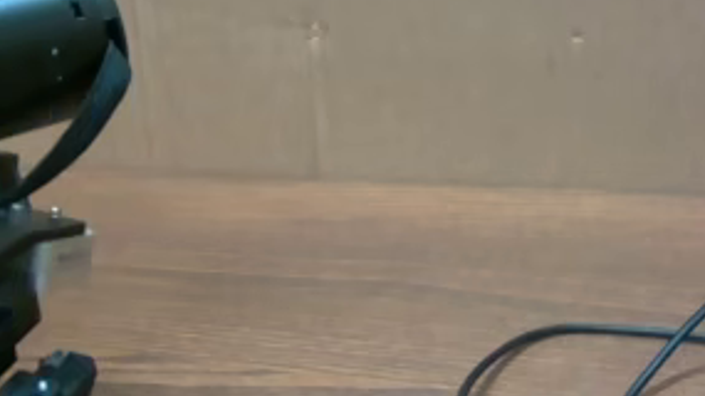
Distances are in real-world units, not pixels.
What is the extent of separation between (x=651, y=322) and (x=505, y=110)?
209 mm

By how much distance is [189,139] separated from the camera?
670 mm

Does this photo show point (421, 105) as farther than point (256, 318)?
Yes

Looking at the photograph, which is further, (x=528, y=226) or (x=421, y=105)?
(x=421, y=105)

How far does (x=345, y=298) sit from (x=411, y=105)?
0.629 ft

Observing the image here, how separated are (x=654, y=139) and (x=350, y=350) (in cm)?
29.2

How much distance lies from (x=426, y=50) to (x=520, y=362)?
10.42 inches

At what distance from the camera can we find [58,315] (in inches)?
18.94

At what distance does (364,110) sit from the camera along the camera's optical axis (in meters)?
0.629

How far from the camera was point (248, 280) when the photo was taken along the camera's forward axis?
0.511 metres

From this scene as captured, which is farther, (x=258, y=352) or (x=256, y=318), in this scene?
(x=256, y=318)

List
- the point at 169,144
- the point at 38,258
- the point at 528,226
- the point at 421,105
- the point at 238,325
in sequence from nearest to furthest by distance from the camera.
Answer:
the point at 38,258
the point at 238,325
the point at 528,226
the point at 421,105
the point at 169,144

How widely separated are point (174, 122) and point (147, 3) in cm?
9.9

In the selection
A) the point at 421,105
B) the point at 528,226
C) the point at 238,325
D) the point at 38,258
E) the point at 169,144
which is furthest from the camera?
the point at 169,144

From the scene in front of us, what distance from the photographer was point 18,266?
300 mm

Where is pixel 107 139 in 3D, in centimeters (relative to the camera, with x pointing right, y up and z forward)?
(-21.5, 5.1, 68.7)

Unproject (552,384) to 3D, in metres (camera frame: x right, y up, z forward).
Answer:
(0.098, -0.093, 0.409)

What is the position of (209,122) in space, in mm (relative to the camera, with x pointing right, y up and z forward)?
(-120, 62, 660)

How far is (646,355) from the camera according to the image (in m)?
0.428

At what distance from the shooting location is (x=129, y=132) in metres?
0.678

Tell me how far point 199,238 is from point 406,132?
0.181m

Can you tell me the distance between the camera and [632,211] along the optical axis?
22.77 inches

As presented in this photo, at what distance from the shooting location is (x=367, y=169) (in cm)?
64.7
